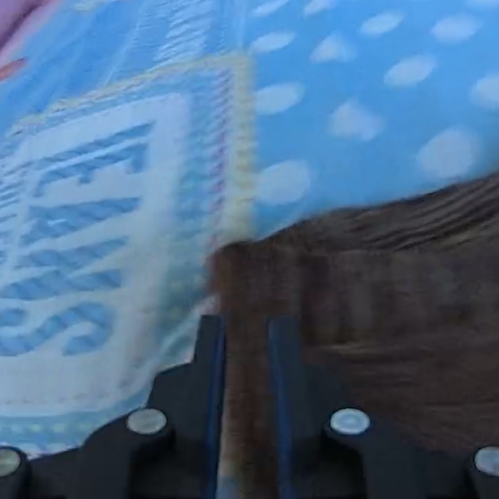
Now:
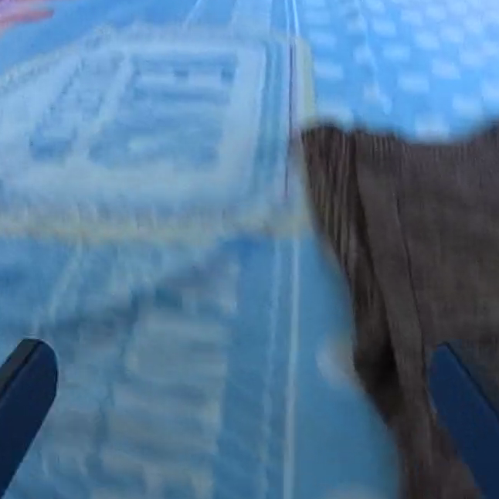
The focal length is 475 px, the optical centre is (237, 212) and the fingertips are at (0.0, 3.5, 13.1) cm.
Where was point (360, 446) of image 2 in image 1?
out of view
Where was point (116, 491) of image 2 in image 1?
out of view
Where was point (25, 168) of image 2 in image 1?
out of view
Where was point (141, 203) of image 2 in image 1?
[26, 419]
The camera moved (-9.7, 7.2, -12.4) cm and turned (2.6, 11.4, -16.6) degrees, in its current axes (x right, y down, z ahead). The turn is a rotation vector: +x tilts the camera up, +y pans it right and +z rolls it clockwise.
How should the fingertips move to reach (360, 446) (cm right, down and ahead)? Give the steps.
Match in image 1: out of view, so can't triangulate
Depth ≈ 16.7 cm
Right of the camera ≈ 4.9 cm
Down from the camera ≈ 9.2 cm
From the fingertips = (right, down, depth) − fingertips = (4.9, 9.2, 16.7) − (0.0, 3.5, 13.1) = (4.9, 5.7, 3.6) cm
Between the fingers? no
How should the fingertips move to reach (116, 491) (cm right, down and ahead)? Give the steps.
Match in image 1: out of view, so can't triangulate
Depth ≈ 15.4 cm
Right of the camera ≈ -4.6 cm
Down from the camera ≈ 10.6 cm
From the fingertips = (right, down, depth) − fingertips = (-4.6, 10.6, 15.4) − (0.0, 3.5, 13.1) = (-4.6, 7.1, 2.3) cm
Between the fingers? no
